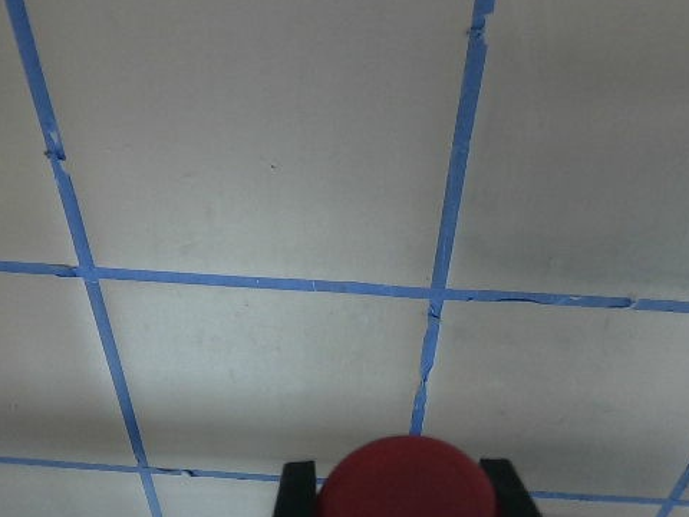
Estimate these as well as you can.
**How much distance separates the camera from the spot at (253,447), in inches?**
22.7 in

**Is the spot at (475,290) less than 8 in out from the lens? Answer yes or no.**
no

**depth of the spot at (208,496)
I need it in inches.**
24.8 in

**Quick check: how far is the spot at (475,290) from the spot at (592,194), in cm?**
9.9 cm

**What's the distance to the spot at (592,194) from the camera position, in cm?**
39.7 cm

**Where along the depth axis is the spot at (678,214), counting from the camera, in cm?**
40.3 cm

